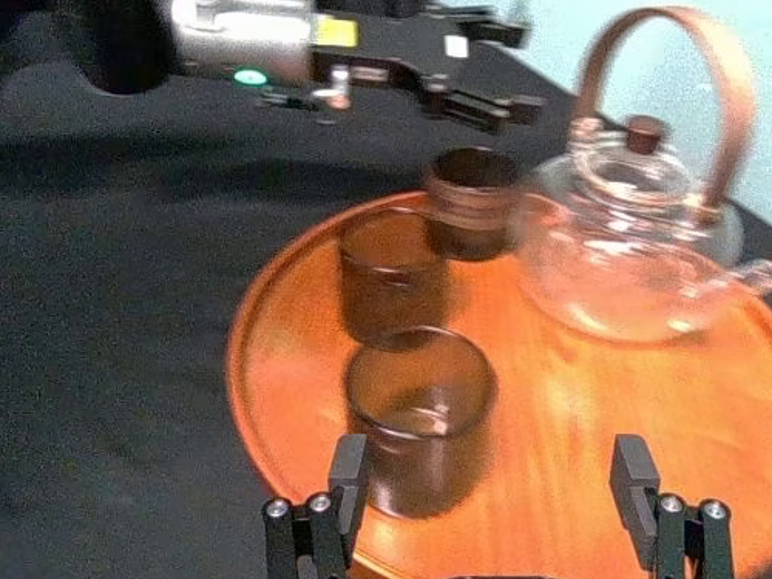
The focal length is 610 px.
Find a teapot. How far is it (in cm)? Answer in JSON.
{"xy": [626, 241], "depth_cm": 34.7}
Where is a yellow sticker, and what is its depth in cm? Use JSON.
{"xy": [337, 33], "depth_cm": 39.3}
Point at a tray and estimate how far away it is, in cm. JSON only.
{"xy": [721, 400], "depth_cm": 34.1}
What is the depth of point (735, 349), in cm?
37.5
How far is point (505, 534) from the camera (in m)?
0.269
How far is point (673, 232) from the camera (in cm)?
34.0
